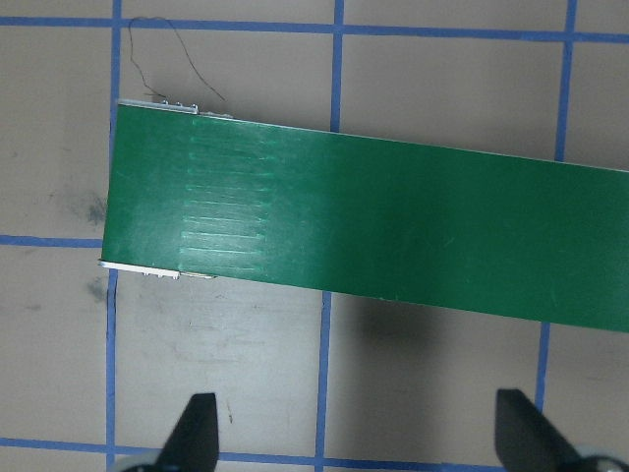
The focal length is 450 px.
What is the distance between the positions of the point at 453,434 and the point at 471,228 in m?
0.244

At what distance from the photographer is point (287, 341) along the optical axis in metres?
0.509

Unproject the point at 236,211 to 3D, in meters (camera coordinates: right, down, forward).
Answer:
(-0.078, -0.022, 0.430)

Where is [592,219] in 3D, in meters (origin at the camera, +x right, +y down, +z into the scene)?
(0.257, -0.015, 0.427)

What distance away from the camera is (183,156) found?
1.399 feet

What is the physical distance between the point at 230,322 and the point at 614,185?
0.412 m

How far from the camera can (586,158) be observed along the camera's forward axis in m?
0.489

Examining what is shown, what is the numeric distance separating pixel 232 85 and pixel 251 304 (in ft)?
0.793

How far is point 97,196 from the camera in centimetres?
50.5

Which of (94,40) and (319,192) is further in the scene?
(94,40)

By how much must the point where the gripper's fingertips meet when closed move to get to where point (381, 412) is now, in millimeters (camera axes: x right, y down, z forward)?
(59, 141, 350)

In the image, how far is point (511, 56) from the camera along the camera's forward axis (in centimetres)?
48.5

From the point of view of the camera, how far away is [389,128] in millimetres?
493

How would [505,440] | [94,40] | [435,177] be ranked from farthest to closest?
[94,40], [435,177], [505,440]

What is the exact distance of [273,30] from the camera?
49.0cm

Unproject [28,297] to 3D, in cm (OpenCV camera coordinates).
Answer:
(-32.9, 7.1, 51.4)

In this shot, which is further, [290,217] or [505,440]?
[290,217]

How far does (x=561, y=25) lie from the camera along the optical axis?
48.2cm

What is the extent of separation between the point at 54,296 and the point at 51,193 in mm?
116

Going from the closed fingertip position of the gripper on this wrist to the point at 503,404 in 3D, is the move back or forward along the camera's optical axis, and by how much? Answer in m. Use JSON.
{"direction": "back", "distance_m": 0.022}

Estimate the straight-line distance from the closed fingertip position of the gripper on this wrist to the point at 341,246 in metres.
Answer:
0.275

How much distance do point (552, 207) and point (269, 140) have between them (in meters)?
0.274

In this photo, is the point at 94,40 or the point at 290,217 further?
the point at 94,40

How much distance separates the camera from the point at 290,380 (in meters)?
0.511

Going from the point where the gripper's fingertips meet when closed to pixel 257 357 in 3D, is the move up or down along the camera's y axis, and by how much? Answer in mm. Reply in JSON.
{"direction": "down", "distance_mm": 79}

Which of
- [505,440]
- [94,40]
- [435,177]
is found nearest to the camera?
[505,440]

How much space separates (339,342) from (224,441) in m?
0.174
